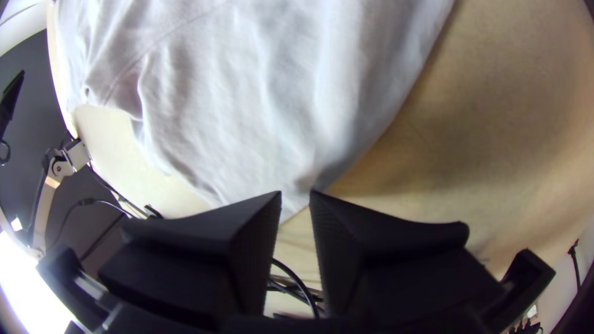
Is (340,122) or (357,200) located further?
(357,200)

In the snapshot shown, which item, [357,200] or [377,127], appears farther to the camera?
[357,200]

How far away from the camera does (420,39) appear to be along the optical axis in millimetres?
60

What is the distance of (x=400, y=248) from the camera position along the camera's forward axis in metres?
0.04

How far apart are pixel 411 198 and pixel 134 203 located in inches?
15.87

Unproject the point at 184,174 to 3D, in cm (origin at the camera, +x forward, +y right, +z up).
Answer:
(14.2, -8.3, -2.5)

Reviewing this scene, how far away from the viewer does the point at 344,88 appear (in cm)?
7.8

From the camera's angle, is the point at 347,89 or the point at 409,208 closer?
the point at 347,89

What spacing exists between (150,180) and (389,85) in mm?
241

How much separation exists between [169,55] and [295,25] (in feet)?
0.25

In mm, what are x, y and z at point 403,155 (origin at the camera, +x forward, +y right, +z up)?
(86, 48, -6)

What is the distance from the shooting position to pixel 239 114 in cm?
10.4

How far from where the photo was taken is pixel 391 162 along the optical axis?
9.0 centimetres

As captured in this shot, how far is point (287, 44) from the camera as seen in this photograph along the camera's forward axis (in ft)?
0.26

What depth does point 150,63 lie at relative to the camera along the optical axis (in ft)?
0.34

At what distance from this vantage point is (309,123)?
0.09 m

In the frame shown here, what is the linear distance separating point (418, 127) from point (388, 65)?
29 mm

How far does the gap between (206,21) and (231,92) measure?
38 millimetres

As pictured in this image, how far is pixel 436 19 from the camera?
0.05 metres

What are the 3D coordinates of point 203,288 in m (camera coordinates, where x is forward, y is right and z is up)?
(0.030, -0.017, -0.028)

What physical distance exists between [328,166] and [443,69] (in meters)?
0.07
